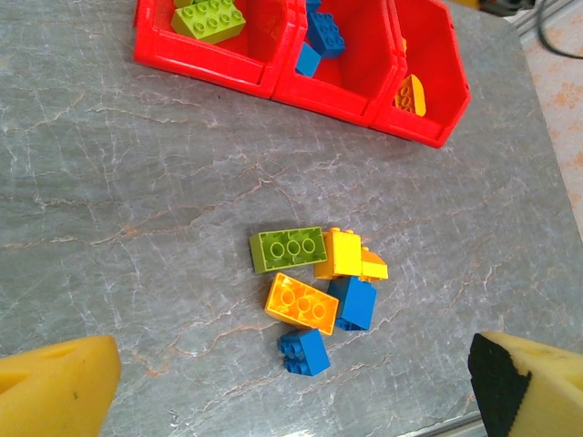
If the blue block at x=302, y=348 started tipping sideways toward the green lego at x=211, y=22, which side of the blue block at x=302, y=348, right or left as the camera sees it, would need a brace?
left
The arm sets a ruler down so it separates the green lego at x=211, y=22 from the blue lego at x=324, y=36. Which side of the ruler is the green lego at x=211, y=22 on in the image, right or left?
left
